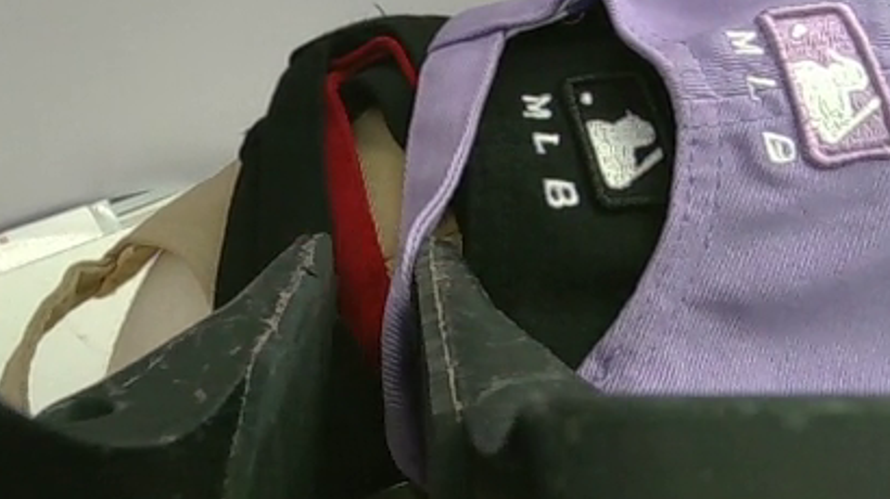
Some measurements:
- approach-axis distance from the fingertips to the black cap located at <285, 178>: 1.4 cm.
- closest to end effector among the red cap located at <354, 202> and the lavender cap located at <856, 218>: The red cap.
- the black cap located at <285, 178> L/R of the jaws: Left.
